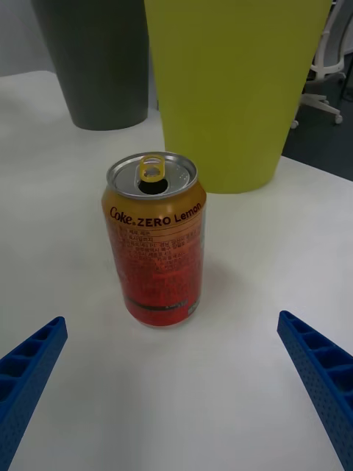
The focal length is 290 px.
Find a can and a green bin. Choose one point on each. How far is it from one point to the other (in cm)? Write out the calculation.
Can: at (155, 240), depth: about 16.9 cm
Green bin: at (232, 89), depth: about 29.3 cm
Offset across the image: about 16.8 cm
Depth offset = 29.3 - 16.9 = 12.4 cm
Total distance = sqrt(offset across the image^2 + depth offset^2) = sqrt(16.8^2 + 12.4^2) = 20.9 cm
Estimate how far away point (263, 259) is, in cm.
29.7
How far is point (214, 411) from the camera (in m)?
0.19
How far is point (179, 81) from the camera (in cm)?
31.2
